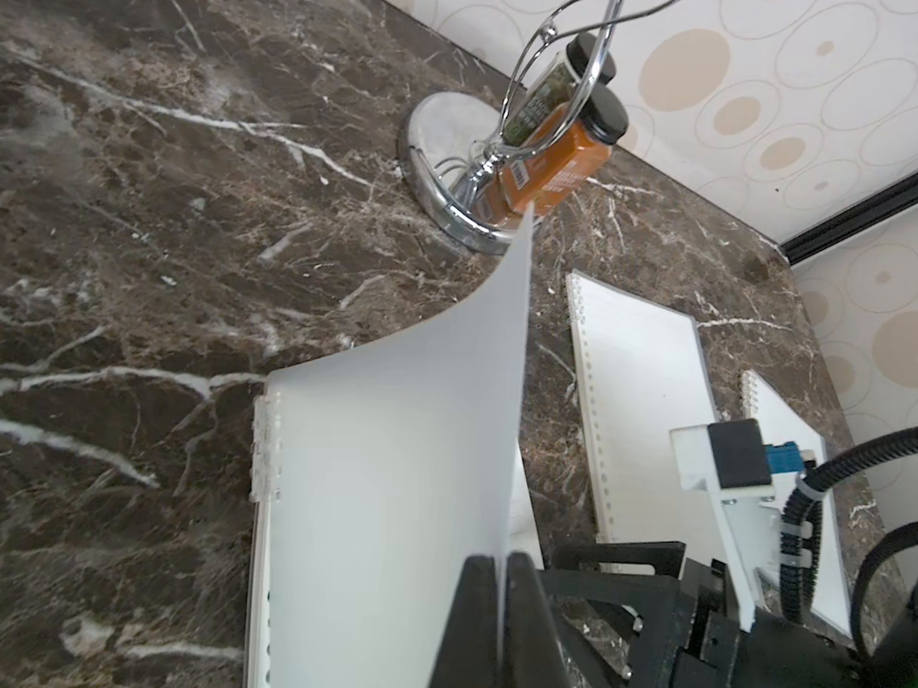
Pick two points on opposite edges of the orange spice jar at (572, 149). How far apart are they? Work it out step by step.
Physical size ~ 12.9 cm
Edge pixels: (490, 222), (622, 105)
Size in the image = sqrt((622 - 490)**2 + (222 - 105)**2) = 176 px
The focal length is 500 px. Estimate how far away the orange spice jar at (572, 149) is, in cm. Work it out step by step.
Depth = focal length * physical size / size in the image = 500 * 12.9 / 176 = 36.6 cm
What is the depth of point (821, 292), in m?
0.844
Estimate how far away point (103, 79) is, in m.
0.288
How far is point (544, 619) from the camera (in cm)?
7.8
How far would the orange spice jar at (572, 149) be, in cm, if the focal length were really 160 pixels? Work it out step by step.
Depth = focal length * physical size / size in the image = 160 * 12.9 / 176 = 11.7 cm
